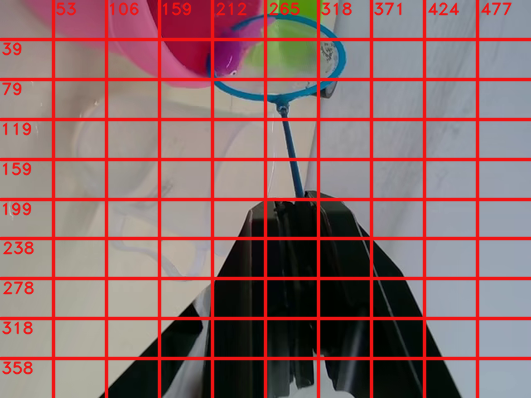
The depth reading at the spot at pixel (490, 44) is 22.5 inches.
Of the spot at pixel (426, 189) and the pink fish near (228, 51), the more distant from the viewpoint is the spot at pixel (426, 189).
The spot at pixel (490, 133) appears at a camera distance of 23.9 inches.
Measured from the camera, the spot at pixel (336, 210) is 2.9 inches away.
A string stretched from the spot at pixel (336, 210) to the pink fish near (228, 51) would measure 4.8 inches.
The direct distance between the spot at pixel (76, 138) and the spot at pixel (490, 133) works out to 26.8 inches.
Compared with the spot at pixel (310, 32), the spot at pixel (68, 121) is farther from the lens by 1.3 inches.
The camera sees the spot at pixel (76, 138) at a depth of 8.5 inches.
